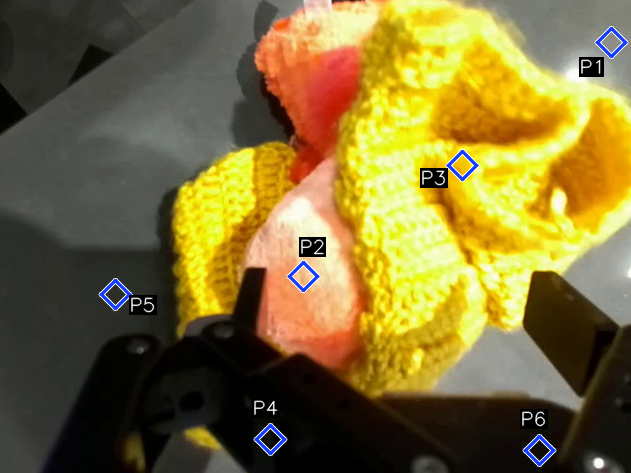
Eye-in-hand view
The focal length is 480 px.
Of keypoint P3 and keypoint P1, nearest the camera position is keypoint P3.
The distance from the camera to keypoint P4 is ten centimetres.
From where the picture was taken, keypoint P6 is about eight centimetres away.
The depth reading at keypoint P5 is twenty-four centimetres.
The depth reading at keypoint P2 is seventeen centimetres.
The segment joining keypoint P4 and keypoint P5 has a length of seventeen centimetres.
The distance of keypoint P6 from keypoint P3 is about ten centimetres.
